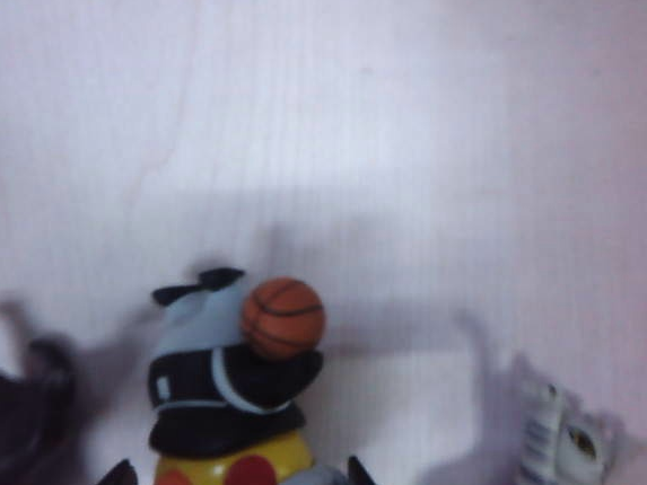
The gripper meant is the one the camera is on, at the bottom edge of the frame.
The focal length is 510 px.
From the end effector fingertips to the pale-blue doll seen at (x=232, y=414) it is 1.3 cm.
